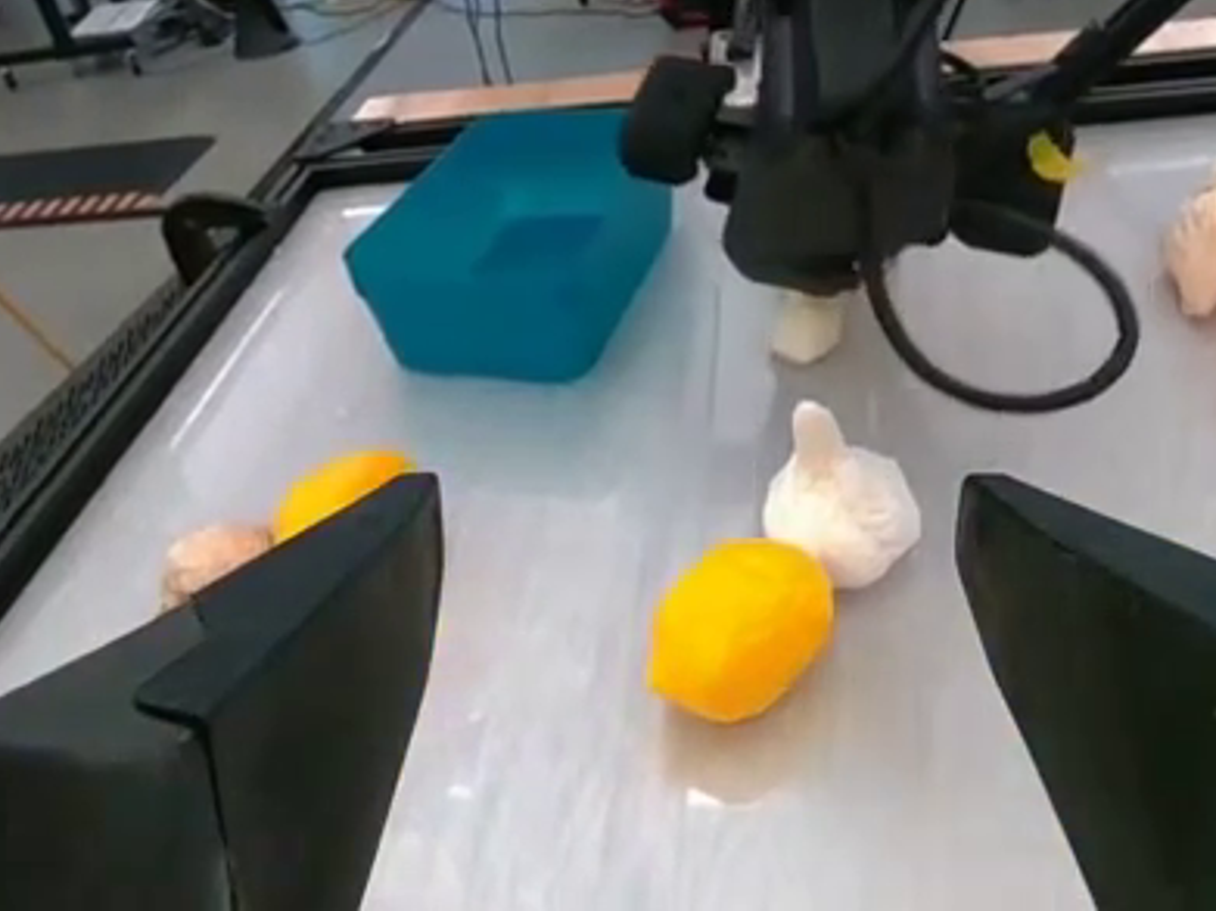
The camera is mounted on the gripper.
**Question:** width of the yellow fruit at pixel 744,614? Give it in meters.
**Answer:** 0.064

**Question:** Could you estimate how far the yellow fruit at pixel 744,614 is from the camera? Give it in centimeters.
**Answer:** 31.2

